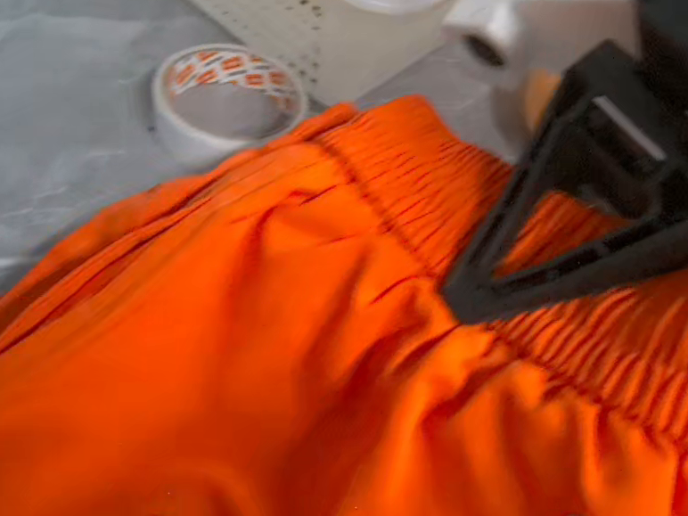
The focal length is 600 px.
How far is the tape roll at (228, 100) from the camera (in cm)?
38.5
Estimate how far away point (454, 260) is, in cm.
19.1
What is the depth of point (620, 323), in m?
0.159
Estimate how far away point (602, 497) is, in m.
0.135
